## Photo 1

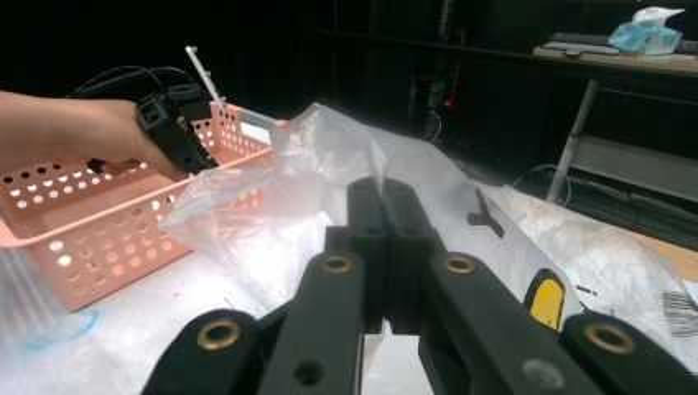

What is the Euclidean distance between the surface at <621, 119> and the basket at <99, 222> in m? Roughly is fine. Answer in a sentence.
The straight-line distance between the surface at <621, 119> and the basket at <99, 222> is 1.71m.
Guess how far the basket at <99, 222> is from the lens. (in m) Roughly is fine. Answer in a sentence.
The range from the camera to the basket at <99, 222> is 0.28m.
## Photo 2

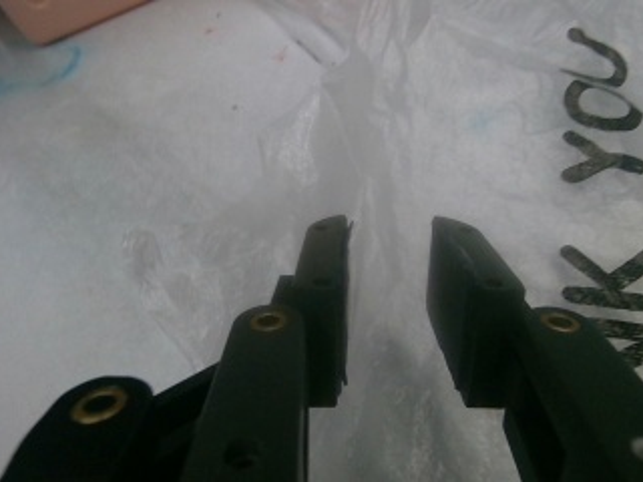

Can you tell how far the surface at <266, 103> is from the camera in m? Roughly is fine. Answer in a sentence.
From the viewpoint of this photo, the surface at <266, 103> is 0.18m away.
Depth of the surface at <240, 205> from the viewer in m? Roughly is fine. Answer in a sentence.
By my estimate, the surface at <240, 205> is 0.15m from the camera.
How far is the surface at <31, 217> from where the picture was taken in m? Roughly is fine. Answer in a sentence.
Along the camera's viewing axis, the surface at <31, 217> is 0.16m out.
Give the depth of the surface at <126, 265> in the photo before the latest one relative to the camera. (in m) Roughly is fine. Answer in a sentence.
The depth of the surface at <126, 265> in the photo before the latest one is 0.31m.
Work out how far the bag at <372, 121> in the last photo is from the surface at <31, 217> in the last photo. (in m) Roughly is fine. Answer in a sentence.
The 3D distance between the bag at <372, 121> in the last photo and the surface at <31, 217> in the last photo comes to 0.13m.
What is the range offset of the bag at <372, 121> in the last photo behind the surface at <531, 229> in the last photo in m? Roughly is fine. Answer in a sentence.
The front-to-back separation from the surface at <531, 229> in the last photo back to the bag at <372, 121> in the last photo is 0.04m.
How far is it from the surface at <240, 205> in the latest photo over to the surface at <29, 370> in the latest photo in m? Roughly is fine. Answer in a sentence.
Measured in 3D, the distance from the surface at <240, 205> in the latest photo to the surface at <29, 370> in the latest photo is 0.08m.
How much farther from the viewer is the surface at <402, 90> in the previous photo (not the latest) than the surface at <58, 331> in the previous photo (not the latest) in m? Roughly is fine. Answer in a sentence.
Along the depth axis, the surface at <402, 90> in the previous photo (not the latest) lies beyond the surface at <58, 331> in the previous photo (not the latest) by 1.42m.
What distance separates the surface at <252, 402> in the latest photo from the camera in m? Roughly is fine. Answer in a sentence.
The camera sees the surface at <252, 402> in the latest photo at a depth of 0.06m.
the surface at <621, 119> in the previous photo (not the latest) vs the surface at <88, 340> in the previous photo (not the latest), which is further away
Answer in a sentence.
Of the two, the surface at <621, 119> in the previous photo (not the latest) and the surface at <88, 340> in the previous photo (not the latest), the farther is the surface at <621, 119> in the previous photo (not the latest).
